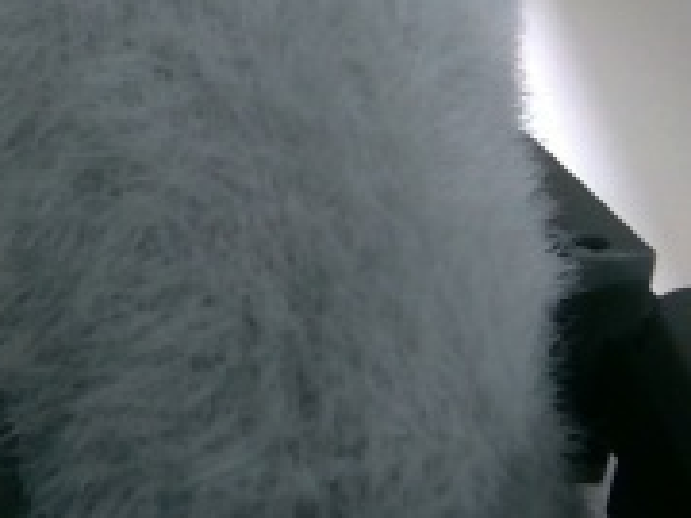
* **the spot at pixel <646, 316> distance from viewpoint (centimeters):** 8.4
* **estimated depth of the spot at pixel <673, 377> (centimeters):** 7.7
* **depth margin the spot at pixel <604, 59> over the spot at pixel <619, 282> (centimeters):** 12.5
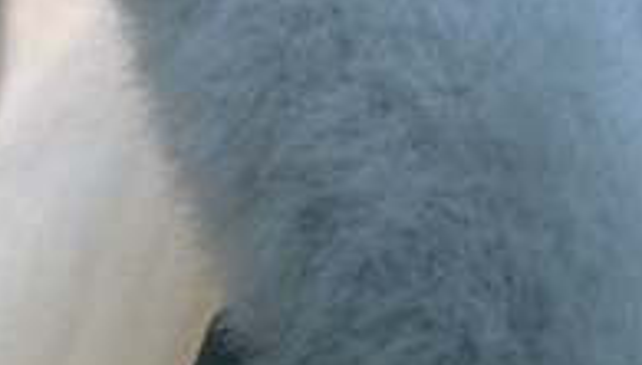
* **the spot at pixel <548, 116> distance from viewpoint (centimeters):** 6.4
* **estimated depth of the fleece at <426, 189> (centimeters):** 6.1
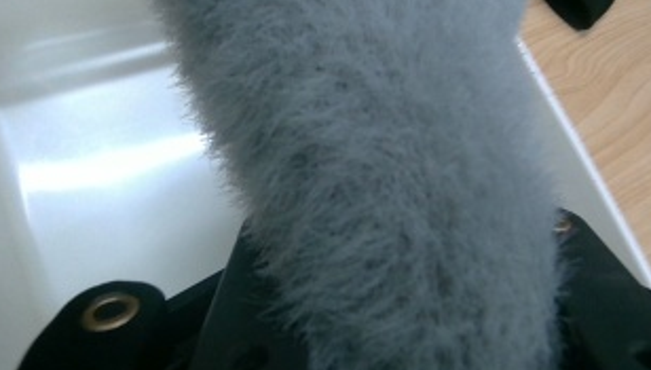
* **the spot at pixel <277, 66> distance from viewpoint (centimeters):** 6.4
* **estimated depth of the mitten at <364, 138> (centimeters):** 6.1
